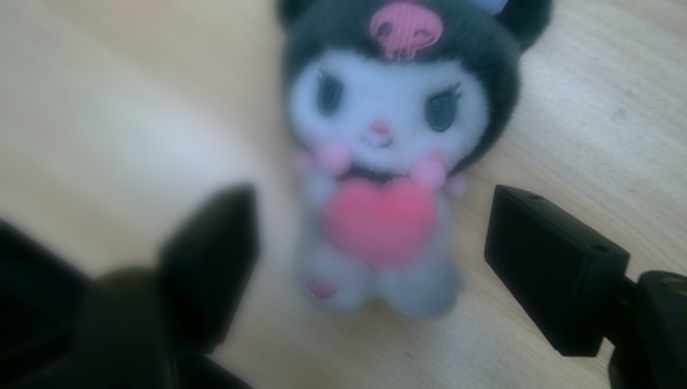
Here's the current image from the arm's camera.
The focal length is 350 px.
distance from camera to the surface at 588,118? 13.5 centimetres
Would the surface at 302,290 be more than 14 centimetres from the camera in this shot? No
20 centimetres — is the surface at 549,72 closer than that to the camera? Yes
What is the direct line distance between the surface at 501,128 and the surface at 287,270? 9.9 centimetres
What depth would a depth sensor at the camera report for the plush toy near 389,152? 9.8 centimetres
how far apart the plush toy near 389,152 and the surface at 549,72 8.3 centimetres
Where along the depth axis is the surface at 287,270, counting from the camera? 15.1 centimetres
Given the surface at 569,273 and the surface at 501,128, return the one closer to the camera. The surface at 569,273
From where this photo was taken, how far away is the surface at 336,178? 9.9 centimetres
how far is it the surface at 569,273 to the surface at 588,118 9.3 centimetres
